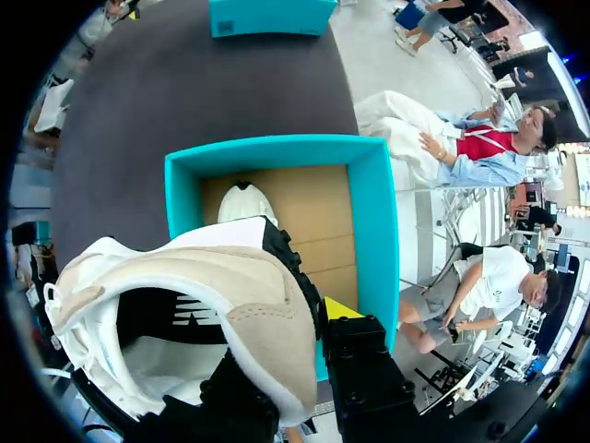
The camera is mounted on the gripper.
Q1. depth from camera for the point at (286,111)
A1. 34 centimetres

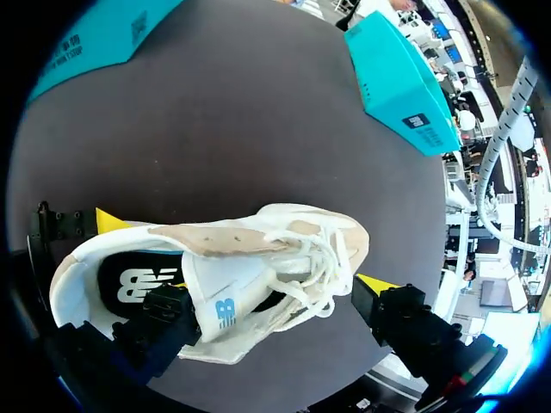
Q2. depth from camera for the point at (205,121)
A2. 16 centimetres

